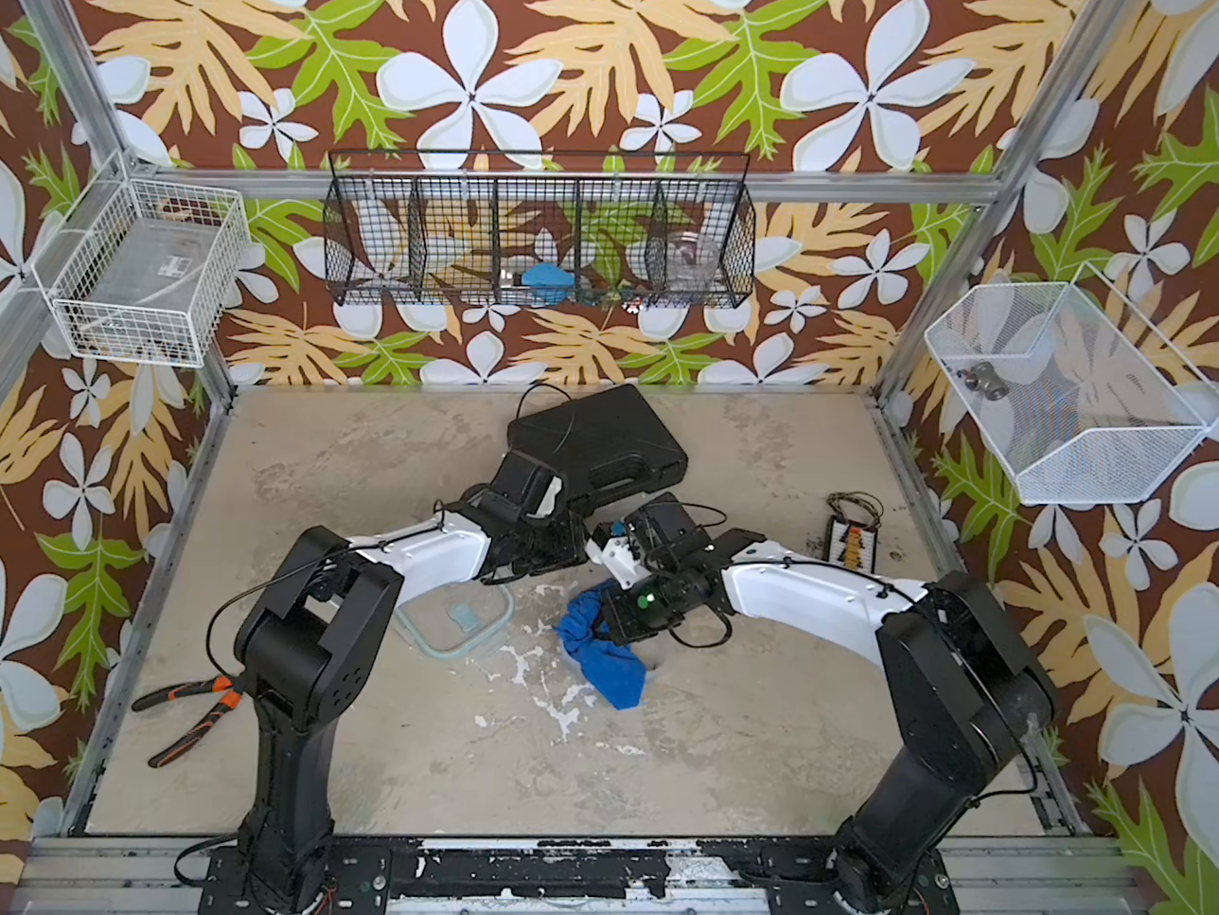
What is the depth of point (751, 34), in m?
0.813
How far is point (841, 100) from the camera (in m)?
0.875
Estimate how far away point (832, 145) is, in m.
0.917
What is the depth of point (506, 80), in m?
0.855
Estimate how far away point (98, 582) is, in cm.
91.1
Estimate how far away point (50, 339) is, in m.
0.805
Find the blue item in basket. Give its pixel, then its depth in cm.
(549, 282), 95.6 cm
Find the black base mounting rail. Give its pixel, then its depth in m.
(794, 885), 0.754 m
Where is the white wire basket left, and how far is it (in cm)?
(151, 270), 87.0 cm
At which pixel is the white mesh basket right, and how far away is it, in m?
(1096, 407), 0.807 m
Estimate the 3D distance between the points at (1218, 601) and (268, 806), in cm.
90.1
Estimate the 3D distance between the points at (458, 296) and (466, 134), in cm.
26.1
